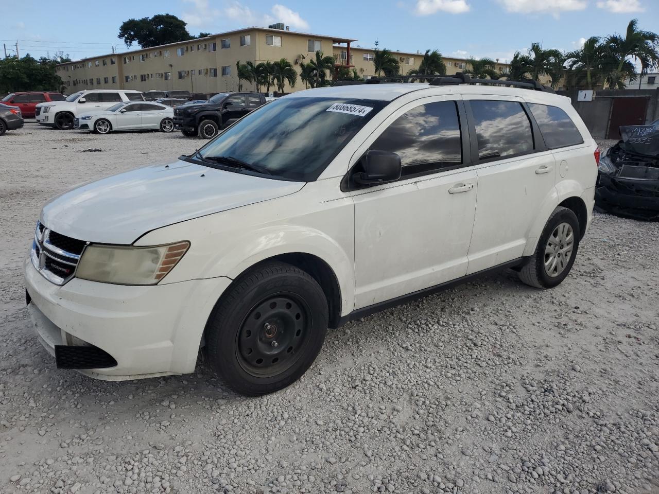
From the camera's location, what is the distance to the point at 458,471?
255 centimetres

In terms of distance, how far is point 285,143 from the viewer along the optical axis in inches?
139

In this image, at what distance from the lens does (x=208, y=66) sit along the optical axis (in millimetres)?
55750

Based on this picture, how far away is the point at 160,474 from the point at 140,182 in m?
1.75

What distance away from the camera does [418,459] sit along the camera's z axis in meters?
2.63

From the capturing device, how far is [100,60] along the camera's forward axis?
72125mm

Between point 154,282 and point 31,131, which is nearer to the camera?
point 154,282

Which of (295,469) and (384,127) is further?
(384,127)

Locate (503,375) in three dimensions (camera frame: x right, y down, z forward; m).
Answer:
(1.15, 0.84, 3.41)

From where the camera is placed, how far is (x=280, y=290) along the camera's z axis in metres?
2.92

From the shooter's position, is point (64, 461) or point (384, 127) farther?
point (384, 127)

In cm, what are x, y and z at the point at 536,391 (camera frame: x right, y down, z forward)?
(128, 90, 321)

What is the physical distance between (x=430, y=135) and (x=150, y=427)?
2579mm

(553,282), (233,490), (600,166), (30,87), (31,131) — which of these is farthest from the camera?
(30,87)

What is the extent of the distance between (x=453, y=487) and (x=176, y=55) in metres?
64.8

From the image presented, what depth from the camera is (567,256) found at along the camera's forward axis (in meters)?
4.89

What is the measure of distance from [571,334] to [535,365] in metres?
0.67

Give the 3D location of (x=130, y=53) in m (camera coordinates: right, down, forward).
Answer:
(-25.63, -24.90, 66.75)

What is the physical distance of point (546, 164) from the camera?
4383 mm

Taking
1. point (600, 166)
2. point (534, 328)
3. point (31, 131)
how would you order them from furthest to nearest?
point (31, 131)
point (600, 166)
point (534, 328)

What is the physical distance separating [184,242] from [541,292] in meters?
3.57

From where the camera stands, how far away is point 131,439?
2758 mm

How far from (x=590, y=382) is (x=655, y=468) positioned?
79 centimetres
